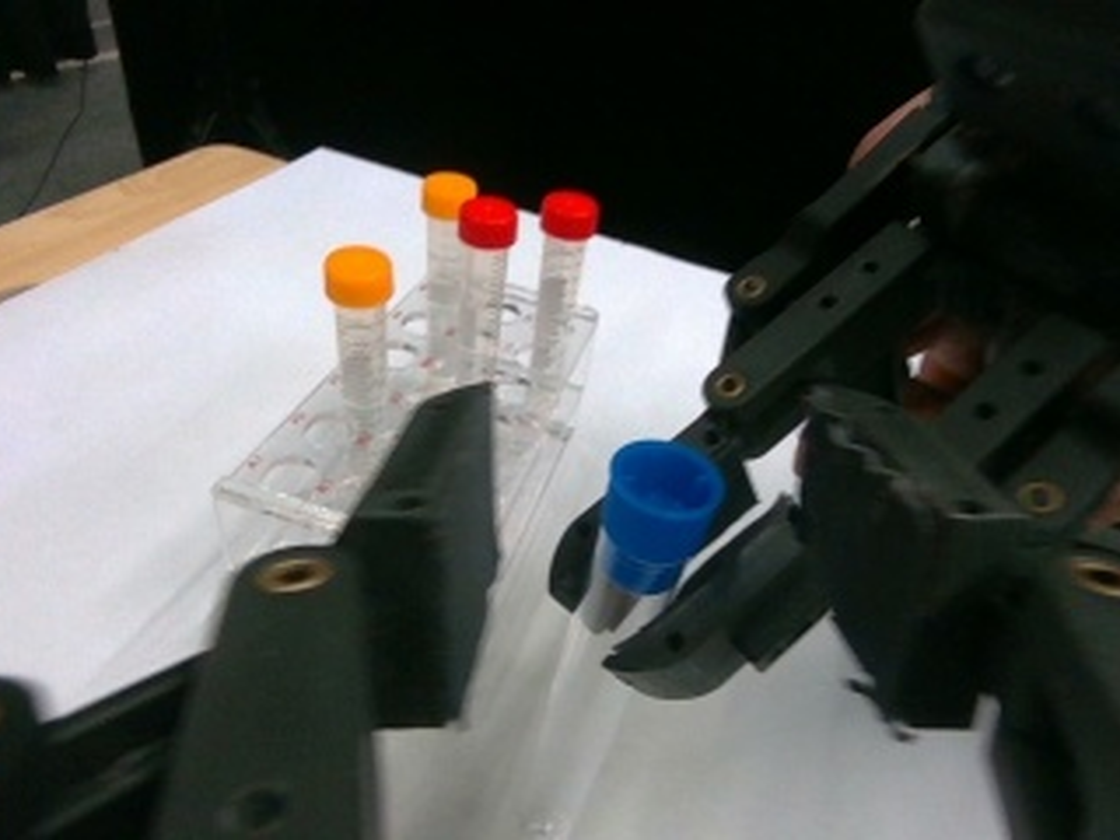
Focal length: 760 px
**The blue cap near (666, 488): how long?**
0.022 metres.

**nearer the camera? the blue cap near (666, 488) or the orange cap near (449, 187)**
The blue cap.

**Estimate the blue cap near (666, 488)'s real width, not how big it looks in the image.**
0.015 metres.

